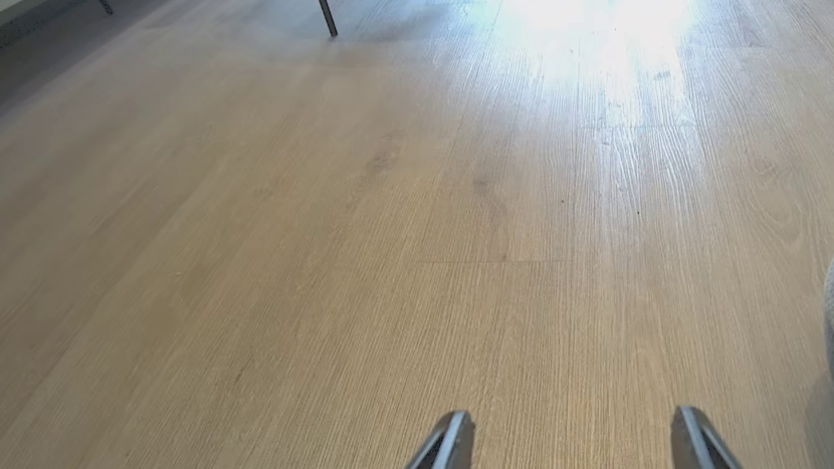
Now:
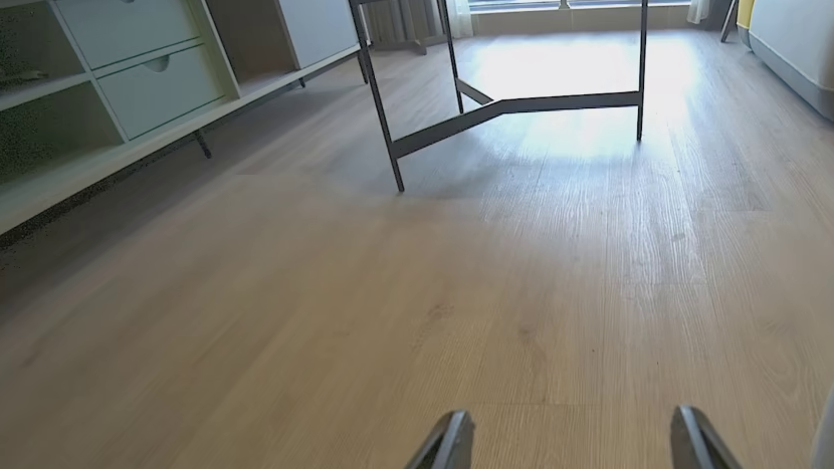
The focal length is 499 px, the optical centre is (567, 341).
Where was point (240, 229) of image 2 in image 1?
[145, 86]
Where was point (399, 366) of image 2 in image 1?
[333, 226]
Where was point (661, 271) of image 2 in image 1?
[642, 113]
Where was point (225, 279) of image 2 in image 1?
[127, 142]
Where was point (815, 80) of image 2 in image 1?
out of view
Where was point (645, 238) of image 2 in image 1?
[623, 77]
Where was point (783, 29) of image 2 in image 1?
out of view
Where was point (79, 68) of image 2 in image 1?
out of view
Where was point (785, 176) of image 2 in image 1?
[786, 9]
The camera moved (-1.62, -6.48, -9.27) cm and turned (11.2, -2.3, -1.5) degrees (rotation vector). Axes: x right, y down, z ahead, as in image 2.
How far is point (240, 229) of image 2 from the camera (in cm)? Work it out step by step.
Same point in image 1: (145, 86)
Lens distortion: too large to triangulate
Estimated depth ~ 115.6 cm
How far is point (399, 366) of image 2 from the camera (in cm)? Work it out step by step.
Same point in image 1: (333, 226)
Lens distortion: small
With the camera's turn undone = (333, 226) rotated by (-11.2, 2.3, 1.5) degrees = (364, 321)
Parallax in y = 321 - 366 = -45 px
Pixels from centre = 321 - 341 = -20 px
Depth = (focal length * move down - pixels from centre * move ahead) / parallax = (499 * (-6.48) - (-20) * (-9.27)) / (-45) = (-3233.52 - 185.4) / (-45) = -3418.92 / (-45) = 76.0 cm
